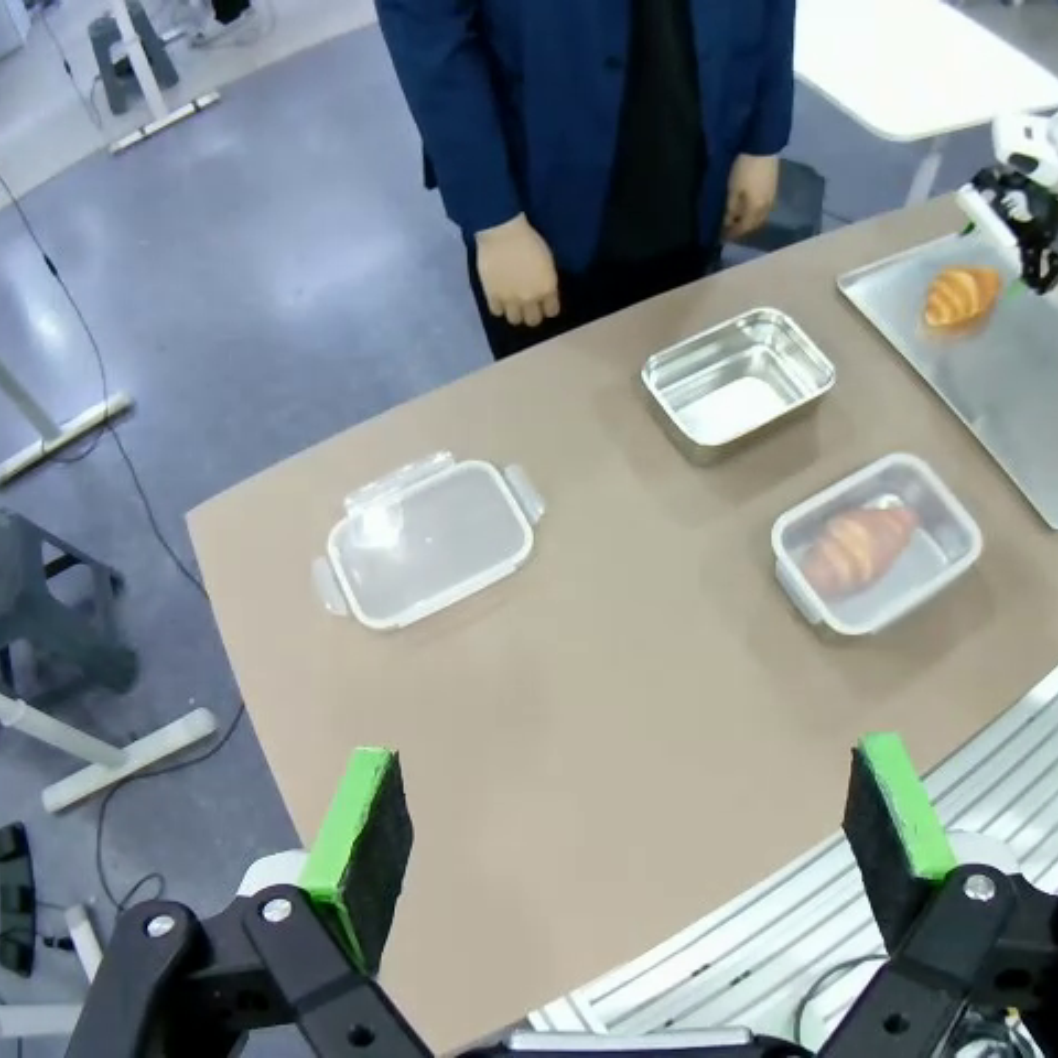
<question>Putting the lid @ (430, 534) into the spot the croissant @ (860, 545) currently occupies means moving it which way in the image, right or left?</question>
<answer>right</answer>
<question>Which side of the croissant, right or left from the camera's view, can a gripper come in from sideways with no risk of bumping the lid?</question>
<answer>right</answer>
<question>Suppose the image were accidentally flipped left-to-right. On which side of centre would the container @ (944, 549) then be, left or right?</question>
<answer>left</answer>
